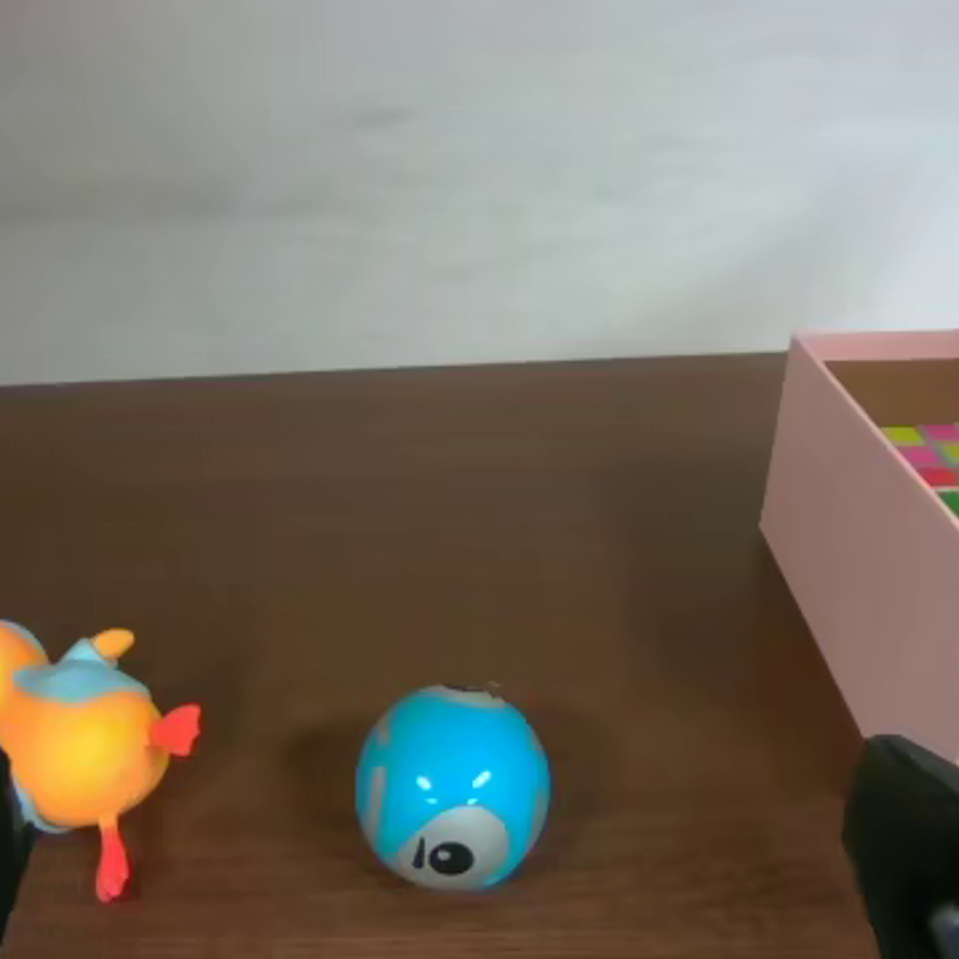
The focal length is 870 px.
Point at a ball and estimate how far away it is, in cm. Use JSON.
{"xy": [455, 759], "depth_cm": 24.4}
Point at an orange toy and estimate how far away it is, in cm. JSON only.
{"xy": [70, 717], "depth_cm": 27.3}
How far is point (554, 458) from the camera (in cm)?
50.4
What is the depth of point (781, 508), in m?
0.402
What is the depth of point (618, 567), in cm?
40.9
